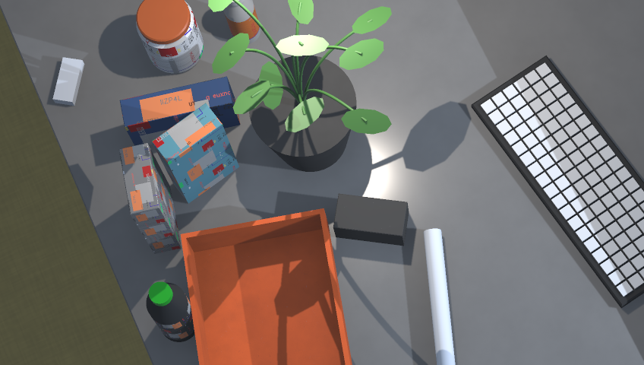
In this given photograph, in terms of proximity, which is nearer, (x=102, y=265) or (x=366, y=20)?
(x=366, y=20)

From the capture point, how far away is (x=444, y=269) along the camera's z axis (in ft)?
8.721

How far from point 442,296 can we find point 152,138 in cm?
47.4

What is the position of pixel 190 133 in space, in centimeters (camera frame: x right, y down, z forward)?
(-17.6, -6.5, 257.6)

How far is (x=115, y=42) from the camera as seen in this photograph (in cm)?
282.4

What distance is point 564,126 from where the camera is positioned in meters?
2.711

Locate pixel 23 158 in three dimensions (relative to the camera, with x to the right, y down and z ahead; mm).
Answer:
(-576, -46, 3718)

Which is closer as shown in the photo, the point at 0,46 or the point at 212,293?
the point at 212,293

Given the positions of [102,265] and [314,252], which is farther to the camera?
[102,265]

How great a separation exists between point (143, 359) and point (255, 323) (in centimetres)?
94.3

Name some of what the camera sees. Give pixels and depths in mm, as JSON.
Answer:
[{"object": "keyboard", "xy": [572, 172], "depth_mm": 2686}, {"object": "jar", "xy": [169, 34], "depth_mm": 2688}]

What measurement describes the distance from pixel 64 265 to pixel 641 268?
1.365 meters

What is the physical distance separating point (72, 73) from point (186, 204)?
0.854ft

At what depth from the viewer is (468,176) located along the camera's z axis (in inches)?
106.89

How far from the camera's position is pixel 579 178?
2684 mm

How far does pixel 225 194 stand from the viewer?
8.982 ft

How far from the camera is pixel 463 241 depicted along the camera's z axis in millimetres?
2687

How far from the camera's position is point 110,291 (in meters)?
3.621
